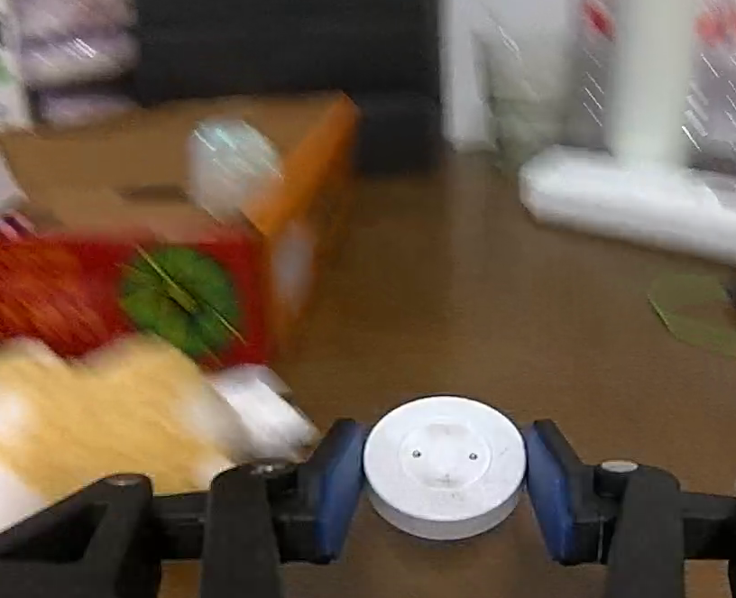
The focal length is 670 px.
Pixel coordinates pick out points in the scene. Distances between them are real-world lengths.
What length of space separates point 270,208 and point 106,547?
0.219m

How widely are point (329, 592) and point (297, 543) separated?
11.4cm

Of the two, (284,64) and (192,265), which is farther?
(284,64)

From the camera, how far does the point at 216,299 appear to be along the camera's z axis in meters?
0.283

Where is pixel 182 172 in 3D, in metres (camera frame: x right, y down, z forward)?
(-0.146, -0.097, 0.505)

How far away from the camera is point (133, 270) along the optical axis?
0.282 meters

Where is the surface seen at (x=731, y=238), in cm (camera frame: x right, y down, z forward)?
(21.3, -3.5, 35.4)

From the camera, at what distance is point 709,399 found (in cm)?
25.4

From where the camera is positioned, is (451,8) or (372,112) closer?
(372,112)

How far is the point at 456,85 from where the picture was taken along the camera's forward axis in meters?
0.591

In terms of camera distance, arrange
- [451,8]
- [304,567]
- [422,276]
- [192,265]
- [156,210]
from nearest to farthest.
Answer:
[304,567], [192,265], [422,276], [156,210], [451,8]

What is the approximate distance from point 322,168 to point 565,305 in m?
0.149

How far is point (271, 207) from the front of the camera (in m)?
0.286

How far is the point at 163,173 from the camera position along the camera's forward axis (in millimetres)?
509

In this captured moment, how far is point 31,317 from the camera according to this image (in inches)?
12.15

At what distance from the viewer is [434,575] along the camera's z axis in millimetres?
195

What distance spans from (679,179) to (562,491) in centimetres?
36.4

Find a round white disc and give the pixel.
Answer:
[445,466]
